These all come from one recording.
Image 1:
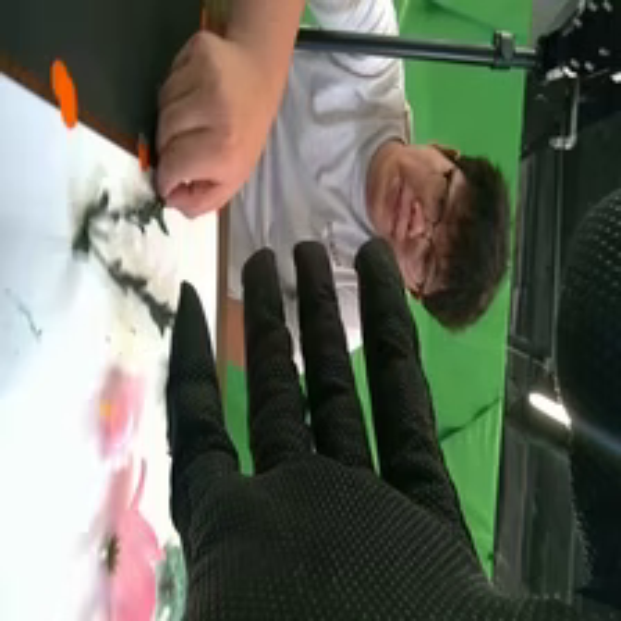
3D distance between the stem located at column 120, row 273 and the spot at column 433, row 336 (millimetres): 1482
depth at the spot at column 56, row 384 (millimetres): 193
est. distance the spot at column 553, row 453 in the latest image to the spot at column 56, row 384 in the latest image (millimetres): 3090
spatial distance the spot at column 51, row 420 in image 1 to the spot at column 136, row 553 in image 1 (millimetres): 87
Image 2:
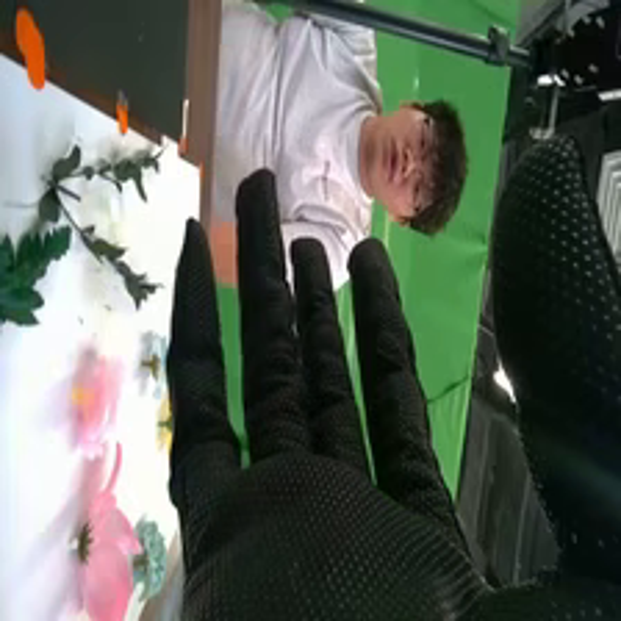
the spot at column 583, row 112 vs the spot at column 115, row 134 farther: spot at column 583, row 112
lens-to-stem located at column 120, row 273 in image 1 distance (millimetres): 250
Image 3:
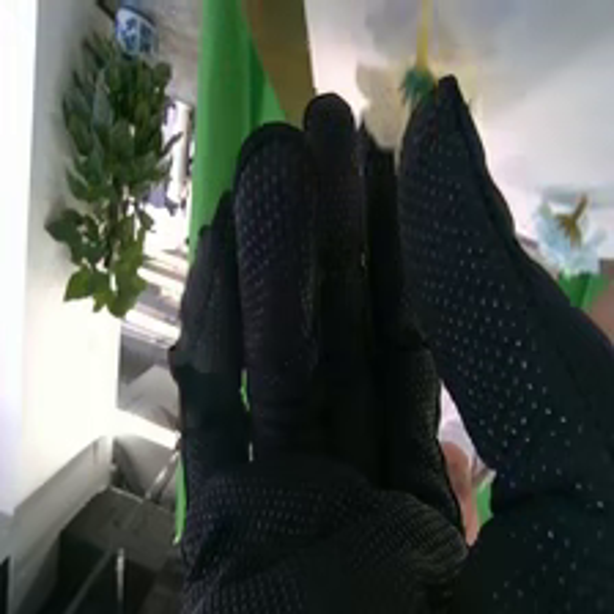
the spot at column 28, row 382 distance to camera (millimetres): 2021
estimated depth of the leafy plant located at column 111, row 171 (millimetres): 2111
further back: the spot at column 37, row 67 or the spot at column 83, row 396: spot at column 83, row 396
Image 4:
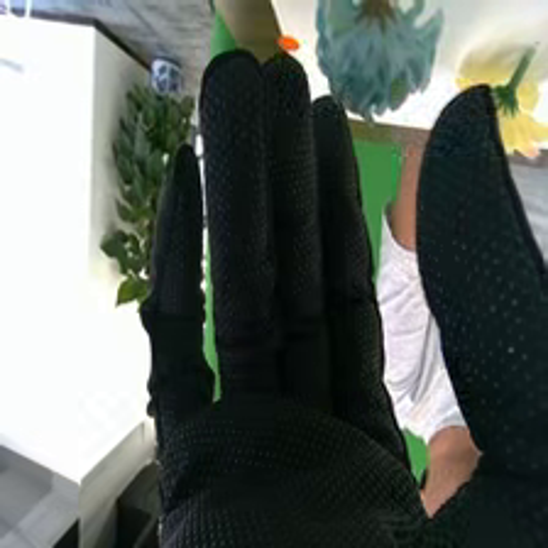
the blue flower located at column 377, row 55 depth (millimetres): 86
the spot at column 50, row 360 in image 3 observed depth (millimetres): 2140
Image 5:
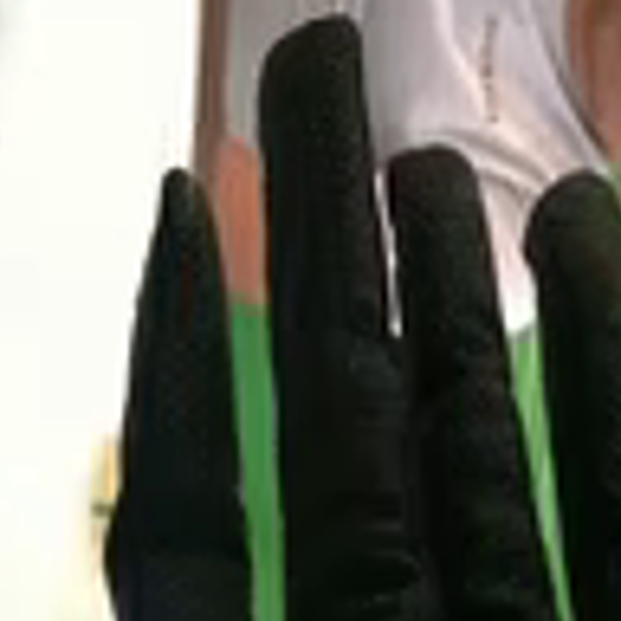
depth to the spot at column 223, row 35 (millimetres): 530
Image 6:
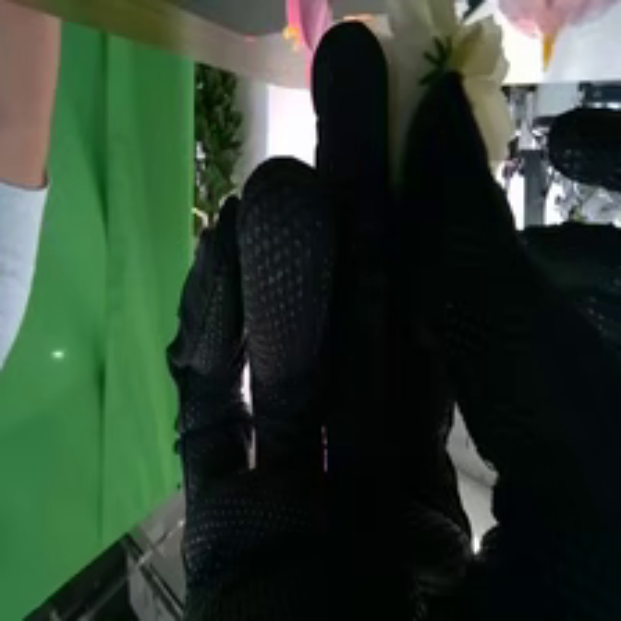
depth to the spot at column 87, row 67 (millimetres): 943
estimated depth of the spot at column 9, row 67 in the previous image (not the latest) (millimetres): 295
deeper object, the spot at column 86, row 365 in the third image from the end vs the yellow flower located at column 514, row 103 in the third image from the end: spot at column 86, row 365 in the third image from the end
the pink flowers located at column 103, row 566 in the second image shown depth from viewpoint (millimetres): 227
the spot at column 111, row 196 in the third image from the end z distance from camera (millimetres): 2170
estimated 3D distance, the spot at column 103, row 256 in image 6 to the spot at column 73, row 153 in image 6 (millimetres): 203
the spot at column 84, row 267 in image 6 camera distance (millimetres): 1044
